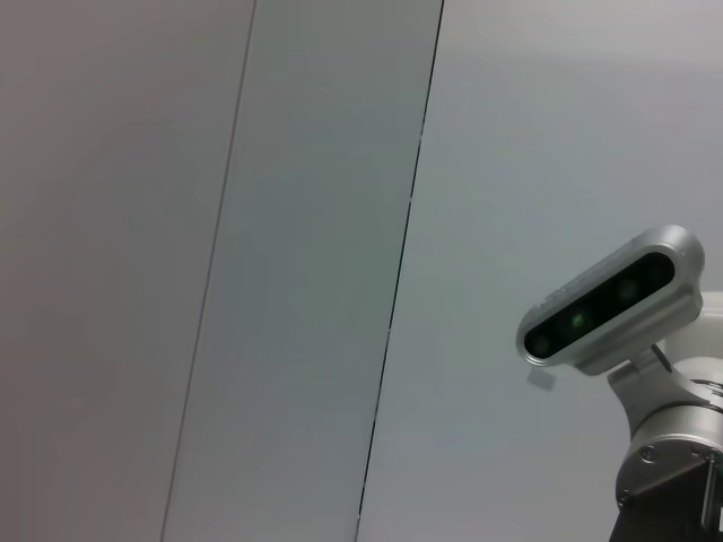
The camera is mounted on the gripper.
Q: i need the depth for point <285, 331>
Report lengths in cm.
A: 63.5 cm
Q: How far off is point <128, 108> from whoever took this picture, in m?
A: 0.426 m
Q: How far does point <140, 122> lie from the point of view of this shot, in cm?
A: 43.7 cm
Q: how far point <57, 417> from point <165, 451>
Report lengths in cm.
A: 11.0 cm
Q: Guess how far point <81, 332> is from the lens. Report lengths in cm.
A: 41.6 cm
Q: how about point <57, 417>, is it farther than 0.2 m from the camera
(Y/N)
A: Y
